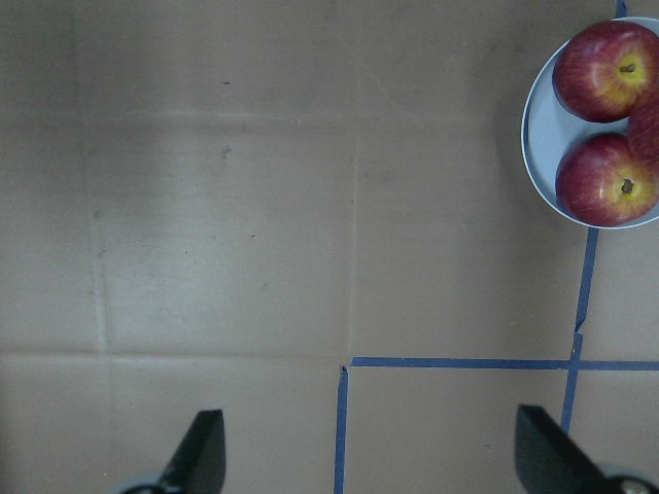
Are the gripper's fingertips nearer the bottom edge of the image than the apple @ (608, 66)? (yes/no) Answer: Yes.
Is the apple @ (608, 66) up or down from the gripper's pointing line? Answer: up
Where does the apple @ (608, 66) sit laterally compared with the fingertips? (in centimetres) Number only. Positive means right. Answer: +19.7
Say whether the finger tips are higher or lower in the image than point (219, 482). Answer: Higher.
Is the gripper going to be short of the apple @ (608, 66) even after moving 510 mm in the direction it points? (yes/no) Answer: No.
